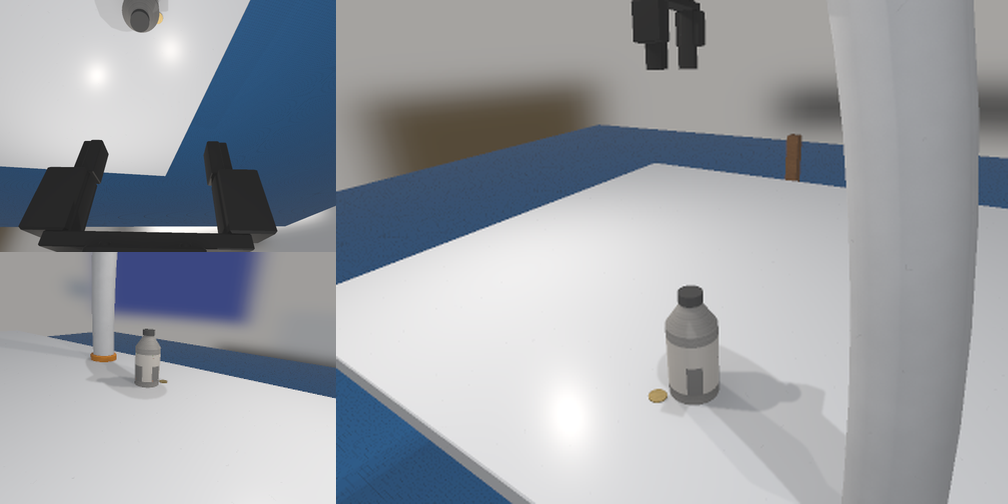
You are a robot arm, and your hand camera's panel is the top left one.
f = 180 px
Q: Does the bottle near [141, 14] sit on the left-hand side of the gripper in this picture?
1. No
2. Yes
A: 2
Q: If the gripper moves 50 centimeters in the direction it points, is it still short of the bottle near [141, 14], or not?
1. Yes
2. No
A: 2
